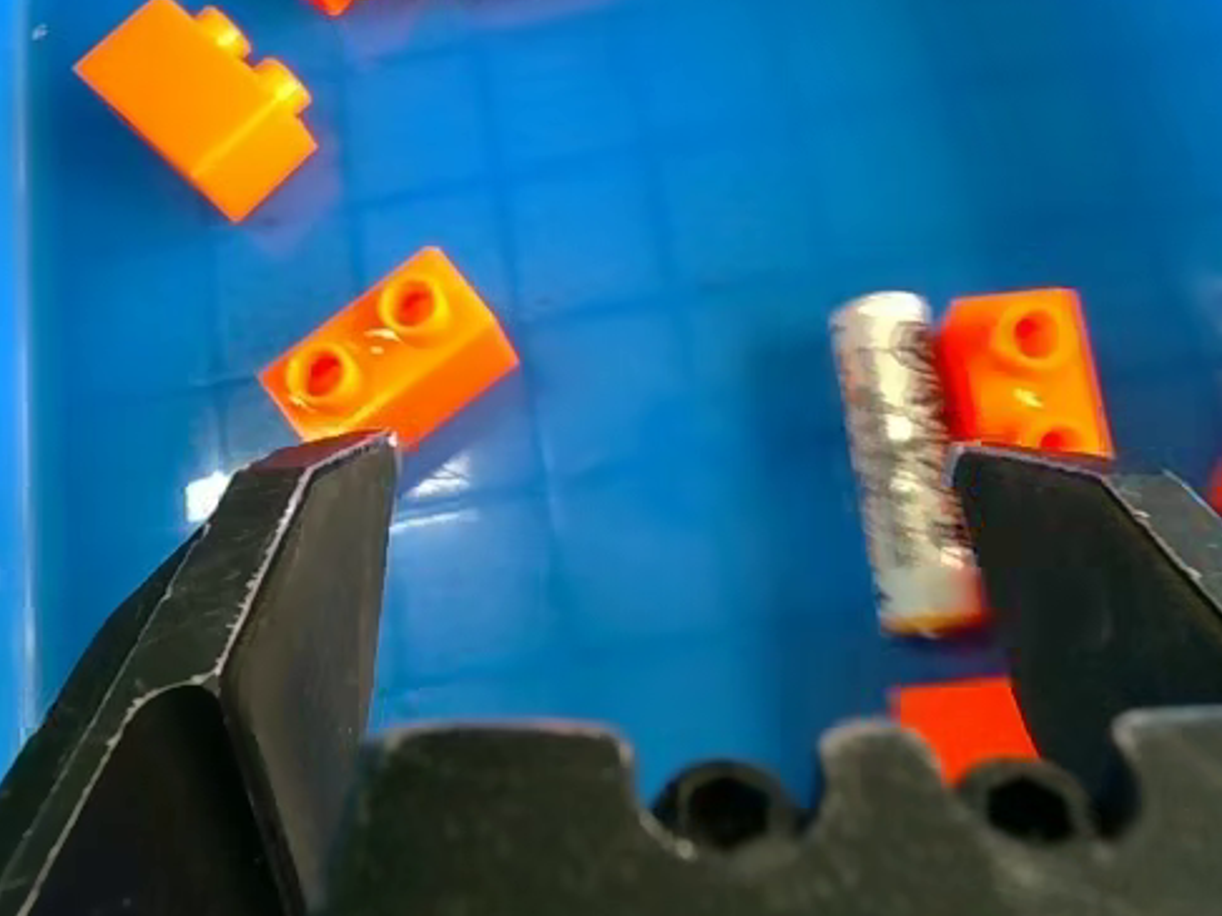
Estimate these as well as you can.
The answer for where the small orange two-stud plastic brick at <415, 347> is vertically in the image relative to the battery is up.
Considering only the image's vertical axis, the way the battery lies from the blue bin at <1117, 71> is down.
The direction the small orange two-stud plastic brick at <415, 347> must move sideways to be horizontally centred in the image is right.
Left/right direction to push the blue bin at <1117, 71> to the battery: left.
